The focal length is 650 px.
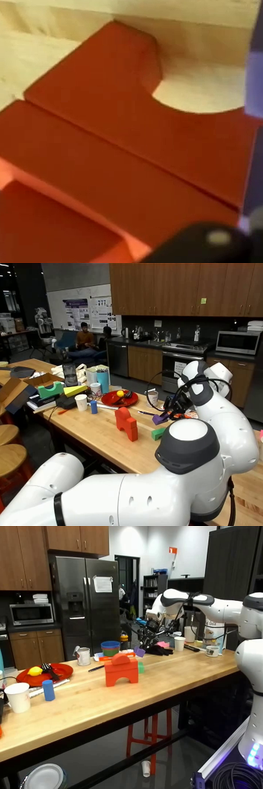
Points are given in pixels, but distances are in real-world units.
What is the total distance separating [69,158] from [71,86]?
4.9 cm

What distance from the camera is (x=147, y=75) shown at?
1.241 feet

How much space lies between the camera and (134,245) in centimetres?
28.8

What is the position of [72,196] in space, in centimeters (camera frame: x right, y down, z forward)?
(-2.6, 3.0, 30.7)

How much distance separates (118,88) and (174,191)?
0.08 metres

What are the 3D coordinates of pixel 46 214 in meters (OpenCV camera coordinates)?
(-0.039, 0.039, 0.314)

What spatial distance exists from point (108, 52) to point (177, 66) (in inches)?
1.59

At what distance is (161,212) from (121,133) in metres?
0.05

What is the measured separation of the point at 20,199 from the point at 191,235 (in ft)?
0.71

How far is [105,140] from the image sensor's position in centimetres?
32.6

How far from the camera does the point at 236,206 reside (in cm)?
28.2

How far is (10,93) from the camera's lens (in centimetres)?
56.7

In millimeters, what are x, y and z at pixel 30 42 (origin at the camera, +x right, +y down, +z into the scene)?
(-70, -63, 480)

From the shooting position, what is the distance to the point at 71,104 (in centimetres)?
34.6

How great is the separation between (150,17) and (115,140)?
8.2 cm

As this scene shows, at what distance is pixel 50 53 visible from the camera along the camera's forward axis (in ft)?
1.55

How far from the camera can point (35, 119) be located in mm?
346

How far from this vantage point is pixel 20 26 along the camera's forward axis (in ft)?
1.55
